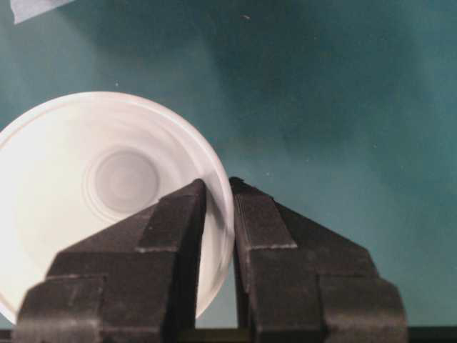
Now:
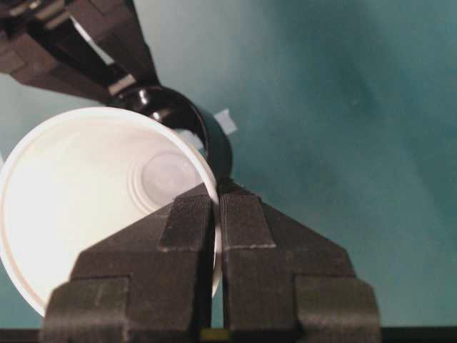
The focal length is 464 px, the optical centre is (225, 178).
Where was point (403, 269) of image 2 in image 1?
[368, 238]
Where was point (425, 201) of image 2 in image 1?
[420, 138]
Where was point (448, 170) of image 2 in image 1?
out of view
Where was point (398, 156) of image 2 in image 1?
[389, 60]
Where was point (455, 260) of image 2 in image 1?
[447, 232]
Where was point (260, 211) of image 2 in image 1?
on the gripper
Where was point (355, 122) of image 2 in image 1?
out of view
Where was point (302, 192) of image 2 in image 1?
[227, 103]
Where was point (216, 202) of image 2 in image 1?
moved
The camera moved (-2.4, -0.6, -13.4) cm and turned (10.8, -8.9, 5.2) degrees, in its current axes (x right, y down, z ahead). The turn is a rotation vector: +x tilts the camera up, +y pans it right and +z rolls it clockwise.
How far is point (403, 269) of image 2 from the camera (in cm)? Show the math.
In image 1: (368, 238)
Lens distortion: small
Without the rotation = (368, 238) rotated by (-10.8, 8.9, -5.2) degrees = (470, 319)
Disparity in x = 470 − 403 = 67 px
Pixels from centre = 470 − 225 = 245 px
Depth = (focal length × move right − pixels from centre × move ahead) / disparity = (464 × (-2.4) − 245 × (-13.4)) / 67 = (-1113.6 − (-3283)) / 67 = 2169.4 / 67 = 32.4 cm
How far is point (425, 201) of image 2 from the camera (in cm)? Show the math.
In image 1: (420, 138)
Lens distortion: small
Without the rotation = (420, 138) rotated by (-10.8, 8.9, -5.2) degrees = (510, 204)
Disparity in x = 510 − 425 = 85 px
Pixels from centre = 510 − 225 = 285 px
Depth = (focal length × move right − pixels from centre × move ahead) / disparity = (464 × (-2.4) − 285 × (-13.4)) / 85 = (-1113.6 − (-3819)) / 85 = 2705.4 / 85 = 31.8 cm
